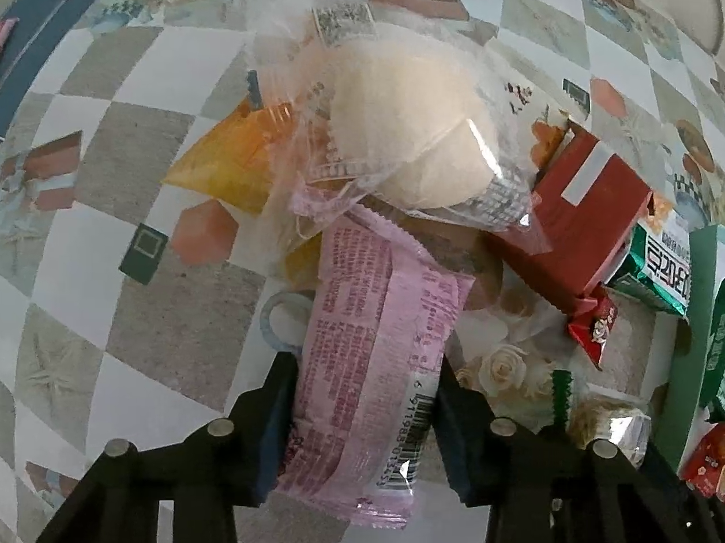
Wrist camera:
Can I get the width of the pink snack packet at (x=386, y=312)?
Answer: It measures about 4.0 cm.
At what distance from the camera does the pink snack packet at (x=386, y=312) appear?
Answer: Somewhere near 9.8 cm.
